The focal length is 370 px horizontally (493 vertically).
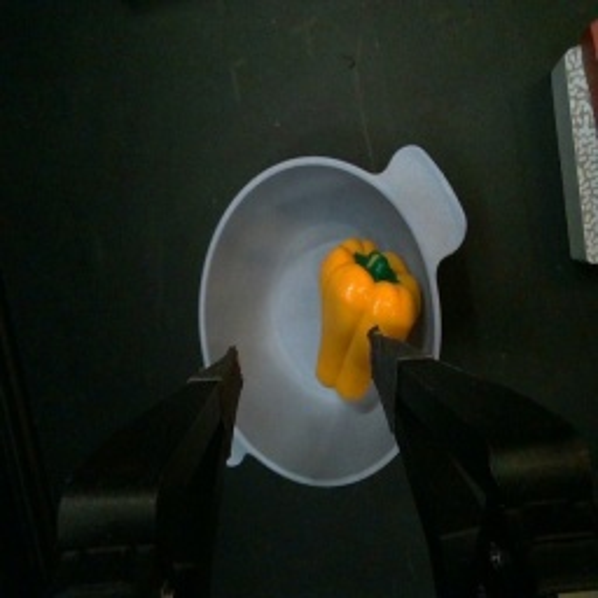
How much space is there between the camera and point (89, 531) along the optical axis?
6.8 cm

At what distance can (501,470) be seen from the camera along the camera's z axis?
7.2cm

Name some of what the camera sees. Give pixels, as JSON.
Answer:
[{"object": "grey bowl", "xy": [272, 234]}, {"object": "squash", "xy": [353, 318]}]

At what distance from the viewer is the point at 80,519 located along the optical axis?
0.069 m

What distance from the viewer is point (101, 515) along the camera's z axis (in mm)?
69

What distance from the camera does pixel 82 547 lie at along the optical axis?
2.70 inches

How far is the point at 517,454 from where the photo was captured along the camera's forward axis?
0.237ft

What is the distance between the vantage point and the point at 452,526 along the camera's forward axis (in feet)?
0.334
